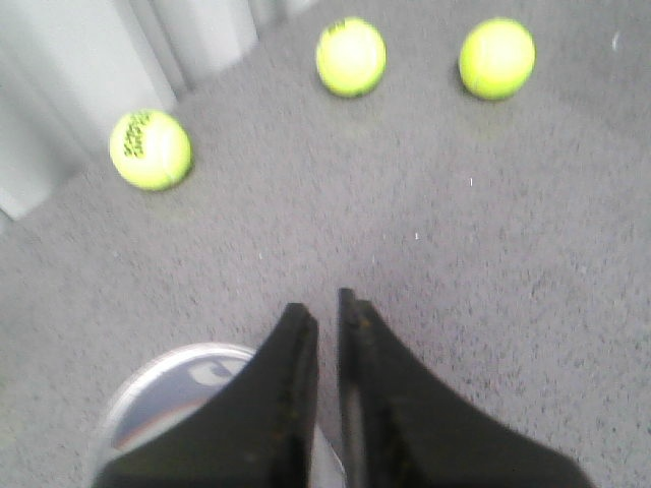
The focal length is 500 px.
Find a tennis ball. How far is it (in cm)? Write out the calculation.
Position in the image: (150, 149)
Opposite edges: (109, 149), (190, 149)
Apparent size = 190 - 109 = 81 px
Physical size ≈ 7.3 cm
Depth = focal length · physical size / apparent size = 500 · 7.3 / 81 = 45.1 cm
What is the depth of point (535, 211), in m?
0.430
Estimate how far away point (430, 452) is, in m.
0.061
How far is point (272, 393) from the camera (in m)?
0.077
